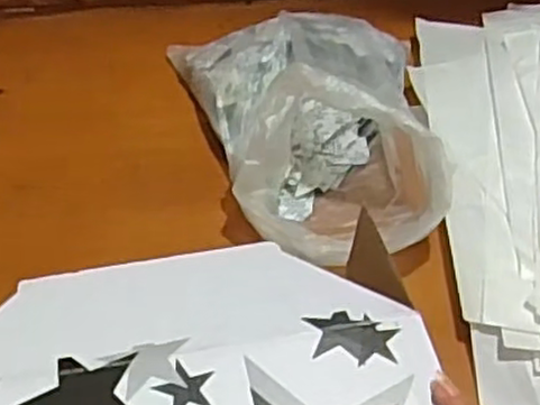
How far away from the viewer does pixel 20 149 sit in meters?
0.678

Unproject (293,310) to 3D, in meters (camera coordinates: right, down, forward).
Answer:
(0.013, 0.059, 0.434)

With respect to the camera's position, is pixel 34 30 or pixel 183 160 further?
pixel 34 30

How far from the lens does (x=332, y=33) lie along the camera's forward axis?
2.289 ft

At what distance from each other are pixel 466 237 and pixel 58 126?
0.363 meters

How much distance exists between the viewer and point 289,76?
59.9 cm

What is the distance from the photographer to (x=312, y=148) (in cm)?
67.2

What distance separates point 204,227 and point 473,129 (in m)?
0.251

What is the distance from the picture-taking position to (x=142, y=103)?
2.363 ft

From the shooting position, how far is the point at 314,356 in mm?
415

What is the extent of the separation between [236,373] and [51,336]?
10.2cm

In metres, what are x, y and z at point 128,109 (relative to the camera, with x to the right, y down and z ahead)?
(-0.129, -0.085, 0.717)

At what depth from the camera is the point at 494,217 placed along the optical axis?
640 millimetres

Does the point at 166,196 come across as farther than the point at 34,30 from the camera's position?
No

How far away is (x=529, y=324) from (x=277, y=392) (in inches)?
9.84

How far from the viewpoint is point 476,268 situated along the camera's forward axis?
1.983 feet

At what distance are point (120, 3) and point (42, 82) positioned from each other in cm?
14.2

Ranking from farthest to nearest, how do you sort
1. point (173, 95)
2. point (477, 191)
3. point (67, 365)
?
1. point (173, 95)
2. point (477, 191)
3. point (67, 365)

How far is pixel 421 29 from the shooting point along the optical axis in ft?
2.523

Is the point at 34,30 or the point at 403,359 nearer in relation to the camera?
the point at 403,359

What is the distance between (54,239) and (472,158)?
0.357 meters

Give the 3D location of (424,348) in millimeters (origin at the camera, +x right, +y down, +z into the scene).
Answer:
(82, 77, 420)

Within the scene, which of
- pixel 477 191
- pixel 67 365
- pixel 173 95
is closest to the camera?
pixel 67 365
